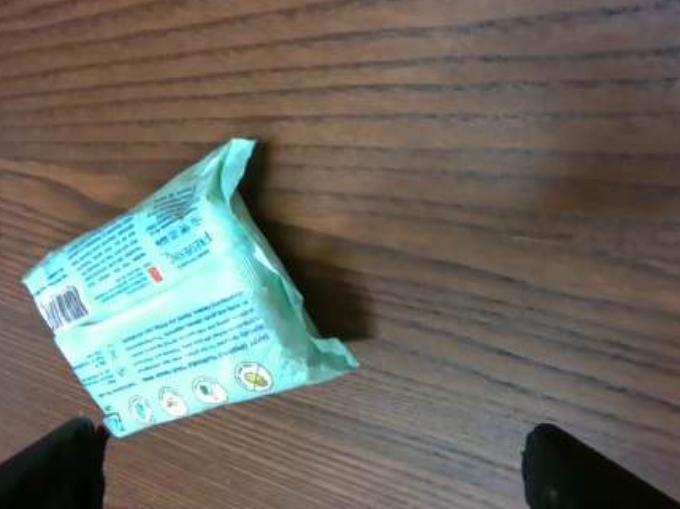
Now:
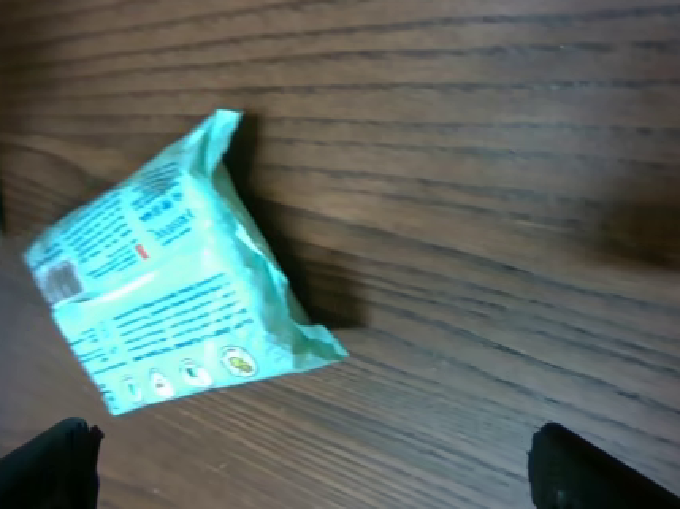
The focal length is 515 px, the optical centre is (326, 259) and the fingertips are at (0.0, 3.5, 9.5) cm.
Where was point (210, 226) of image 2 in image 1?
[228, 248]
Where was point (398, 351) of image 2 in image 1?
[404, 359]
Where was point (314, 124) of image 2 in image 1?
[323, 151]
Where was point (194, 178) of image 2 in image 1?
[211, 203]
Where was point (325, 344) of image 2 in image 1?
[338, 356]
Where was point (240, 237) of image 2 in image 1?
[257, 257]
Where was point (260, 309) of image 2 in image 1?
[276, 326]
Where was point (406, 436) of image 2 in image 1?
[412, 440]
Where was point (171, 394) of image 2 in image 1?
[183, 411]
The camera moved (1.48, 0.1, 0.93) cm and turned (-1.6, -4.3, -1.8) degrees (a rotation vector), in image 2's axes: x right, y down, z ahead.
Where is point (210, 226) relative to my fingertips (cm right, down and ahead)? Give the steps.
In image 1: (228, 248)
Lens distortion: small
With the camera's turn undone = (228, 248) rotated by (1.6, 4.3, 1.8) degrees = (268, 231)
Parallax in x = 268 − 210 = 58 px
Pixels from centre = 268 − 326 = -58 px
Depth = (focal length × move right − pixels from centre × move ahead) / parallax = (515 × 1.48 − (-58) × 0.93) / 58 = (762.2 − (-53.94)) / 58 = 816.14 / 58 = 14.1 cm
Right of the camera = (x − centre x) × depth / focal length = (210 − 326) × 14.1 / 515 = -3.2 cm
Down from the camera = (y − centre y) × depth / focal length = (226 − 259) × 14.1 / 515 = -0.9 cm
Offset = (right, down, depth) − fingertips = (-3.2, -0.9, 14.1) − (0.0, 3.5, 9.5) = (-3.2, -4.4, 4.6) cm
Between the fingers? no
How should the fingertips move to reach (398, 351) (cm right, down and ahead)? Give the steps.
In image 1: (404, 359)
Lens distortion: small
With the camera's turn undone = (404, 359) rotated by (1.6, 4.3, 1.8) degrees = (441, 348)
Parallax in x = 441 − 398 = 43 px
Pixels from centre = 441 − 326 = 115 px
Depth = (focal length × move right − pixels from centre × move ahead) / parallax = (515 × 1.48 − 115 × 0.93) / 43 = (762.2 − 106.95) / 43 = 655.25 / 43 = 15.2 cm
Right of the camera = (x − centre x) × depth / focal length = (398 − 326) × 15.2 / 515 = 2.1 cm
Down from the camera = (y − centre y) × depth / focal length = (351 − 259) × 15.2 / 515 = 2.7 cm
Offset = (right, down, depth) − fingertips = (2.1, 2.7, 15.2) − (0.0, 3.5, 9.5) = (2.1, -0.8, 5.7) cm
Between the fingers? no
